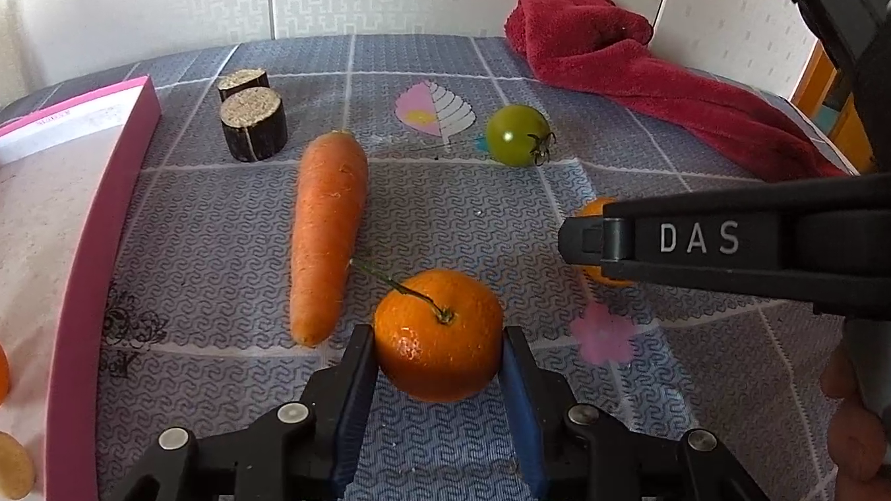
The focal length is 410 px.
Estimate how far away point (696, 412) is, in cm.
12.1
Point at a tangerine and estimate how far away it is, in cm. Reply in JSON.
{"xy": [437, 327], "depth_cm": 10.7}
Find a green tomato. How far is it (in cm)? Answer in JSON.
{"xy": [522, 137], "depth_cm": 19.0}
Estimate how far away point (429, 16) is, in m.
0.33
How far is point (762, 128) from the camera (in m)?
0.22
